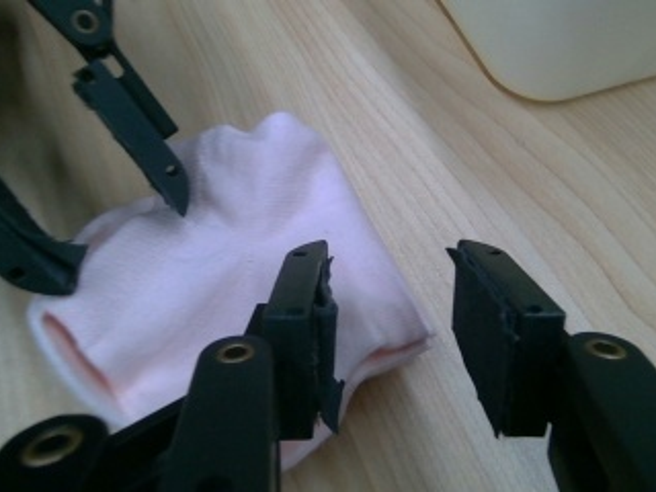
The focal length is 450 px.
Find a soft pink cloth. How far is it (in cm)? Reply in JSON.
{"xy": [177, 275], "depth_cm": 9.6}
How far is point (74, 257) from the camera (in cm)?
11.2
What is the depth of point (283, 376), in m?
0.07
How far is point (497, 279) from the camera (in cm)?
7.9
